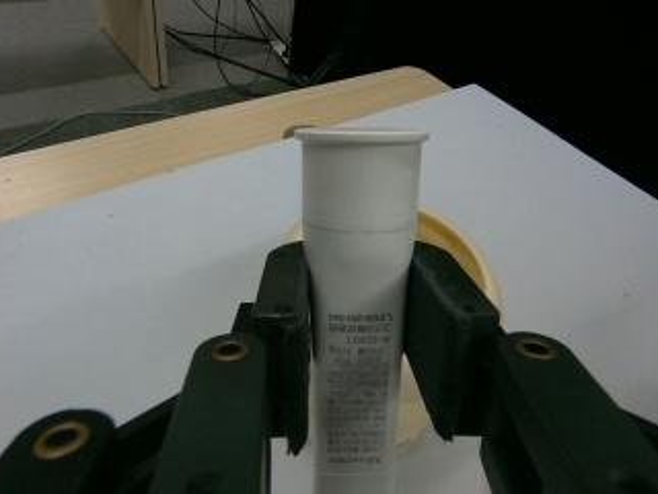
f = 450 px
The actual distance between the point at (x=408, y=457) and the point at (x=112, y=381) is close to 0.161 m.
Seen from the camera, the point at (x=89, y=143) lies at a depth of 0.388 m.
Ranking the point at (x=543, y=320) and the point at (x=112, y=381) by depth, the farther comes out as the point at (x=543, y=320).
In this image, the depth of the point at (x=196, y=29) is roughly 1.994 m.
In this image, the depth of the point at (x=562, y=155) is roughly 0.481 m.
